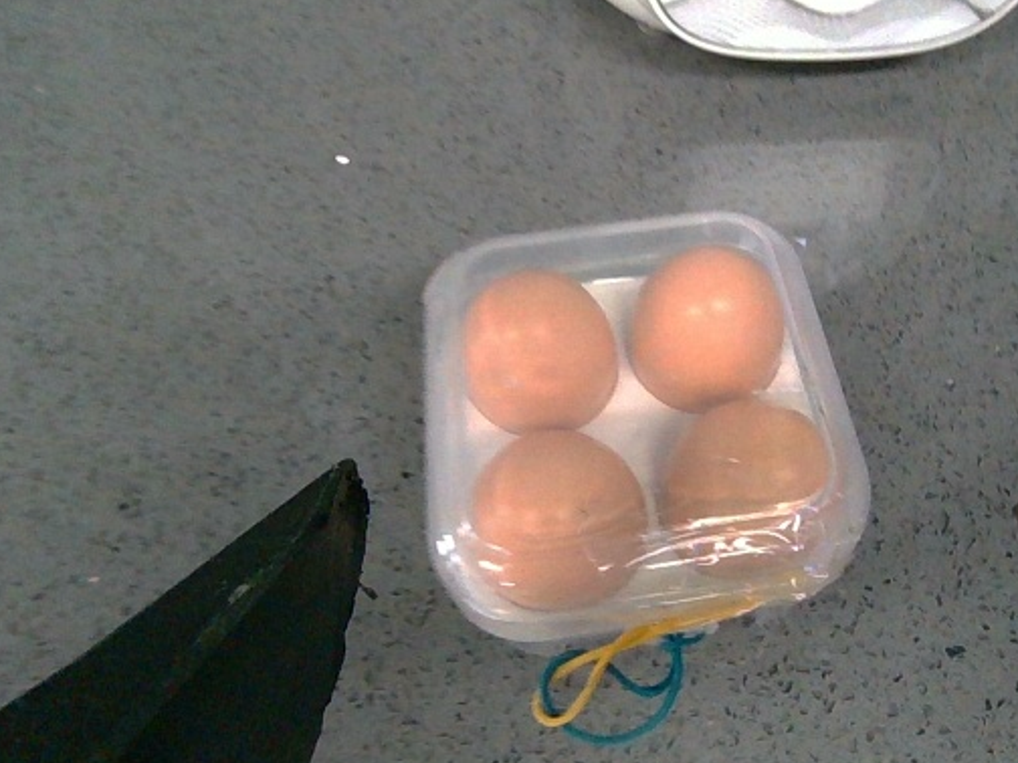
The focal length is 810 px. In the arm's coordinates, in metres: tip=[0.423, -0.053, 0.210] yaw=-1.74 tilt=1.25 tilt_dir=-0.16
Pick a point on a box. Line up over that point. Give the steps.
Box: at (643, 422)
Spot straight below the gripper: (665, 756)
Error right in the picture ≈ -0.005 m
Error up in the picture ≈ 0.059 m
Picture right, in the arm's axes = (cos(yaw), sin(yaw)) = (cos(-1.74), sin(-1.74)) = (-0.168, -0.986)
Picture up, in the arm's axes = (-sin(yaw), cos(yaw)) = (0.986, -0.168)
Move = error right × picture right + error up × picture up = -0.005 × (-0.168, -0.986) + 0.059 × (0.986, -0.168) = (0.059, -0.005) m
New position = tip + move = (0.423, -0.053) + (0.059, -0.005) = (0.482, -0.058) m
Distance to move = √(0.059² + (-0.005)²) = 0.059 m
Lined up already (within 0.02 m)? 0.059 ≥ 0.02, so no
